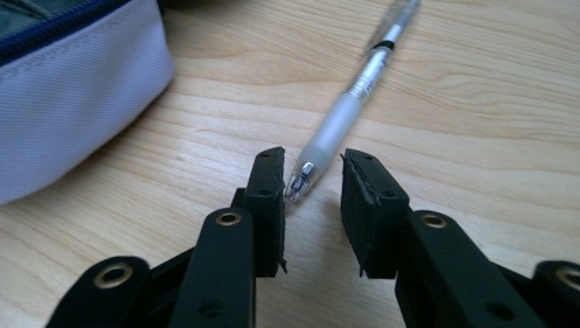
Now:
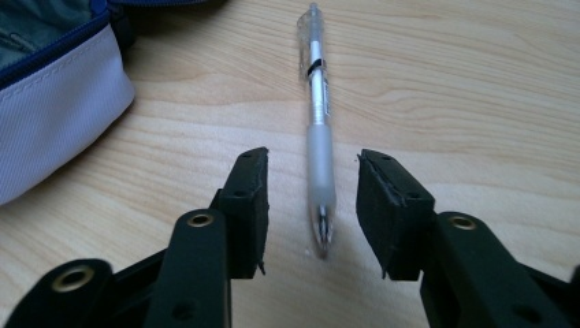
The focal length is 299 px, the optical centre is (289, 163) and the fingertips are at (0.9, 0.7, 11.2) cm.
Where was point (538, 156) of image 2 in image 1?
out of view
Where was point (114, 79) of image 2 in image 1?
[157, 50]
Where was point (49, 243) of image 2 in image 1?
[87, 239]
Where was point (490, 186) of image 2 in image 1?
[567, 174]
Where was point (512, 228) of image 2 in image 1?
out of view
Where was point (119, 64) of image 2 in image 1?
[161, 34]
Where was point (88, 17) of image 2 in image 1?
out of view
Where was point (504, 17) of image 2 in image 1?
[545, 6]
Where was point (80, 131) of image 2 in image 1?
[116, 111]
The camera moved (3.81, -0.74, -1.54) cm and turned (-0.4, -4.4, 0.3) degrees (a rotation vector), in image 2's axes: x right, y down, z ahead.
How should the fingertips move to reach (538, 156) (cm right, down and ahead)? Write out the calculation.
Match in image 1: out of view, so can't triangulate
Depth by eye ≈ 13.9 cm
Right of the camera = (x - centre x) × depth / focal length = (538 - 289) × 13.9 / 299 = 11.6 cm
Down from the camera = (y - centre y) × depth / focal length = (156 - 163) × 13.9 / 299 = -0.3 cm
From the fingertips = (right, down, depth) - fingertips = (11.6, -0.3, 13.9) - (0.9, 0.7, 11.2) = (10.7, -1.0, 2.7) cm
Between the fingers? no
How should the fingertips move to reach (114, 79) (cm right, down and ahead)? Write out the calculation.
Match in image 1: (157, 50)
Lens distortion: small
Without the rotation = (157, 50) rotated by (0.4, 4.4, -0.3) degrees = (183, 52)
Disparity in x = 183 - 114 = 69 px
Pixels from centre = 183 - 289 = -106 px
Depth = (focal length × move right - pixels from centre × move ahead) / disparity = (299 × 3.81 - (-106) × (-1.54)) / 69 = (1139.19 - 163.24) / 69 = 975.95 / 69 = 14.1 cm
Right of the camera = (x - centre x) × depth / focal length = (114 - 289) × 14.1 / 299 = -8.3 cm
Down from the camera = (y - centre y) × depth / focal length = (79 - 163) × 14.1 / 299 = -4.0 cm
From the fingertips = (right, down, depth) - fingertips = (-8.3, -4.0, 14.1) - (0.9, 0.7, 11.2) = (-9.2, -4.7, 2.9) cm
Between the fingers? no
